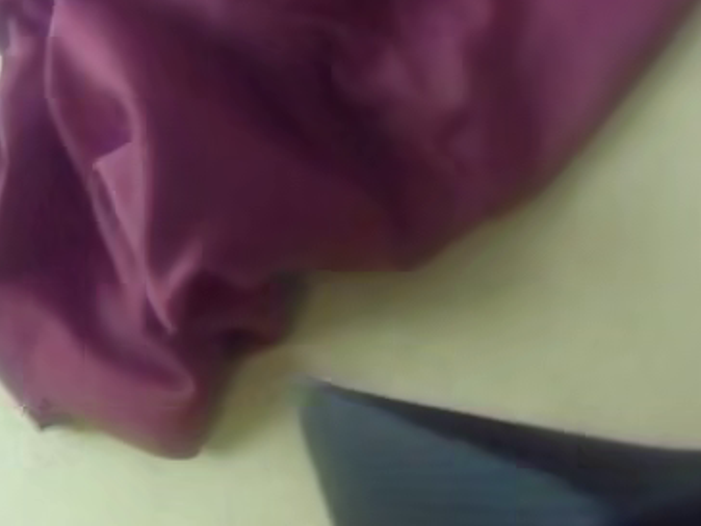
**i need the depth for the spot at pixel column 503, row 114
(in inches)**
6.8 in

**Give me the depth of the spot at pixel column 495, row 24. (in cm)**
17.8 cm

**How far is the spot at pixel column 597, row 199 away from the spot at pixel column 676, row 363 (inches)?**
2.1 in

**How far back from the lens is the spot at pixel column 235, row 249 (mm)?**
156 mm

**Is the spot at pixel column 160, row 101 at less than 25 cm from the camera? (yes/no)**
yes

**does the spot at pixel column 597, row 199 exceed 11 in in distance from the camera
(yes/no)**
no

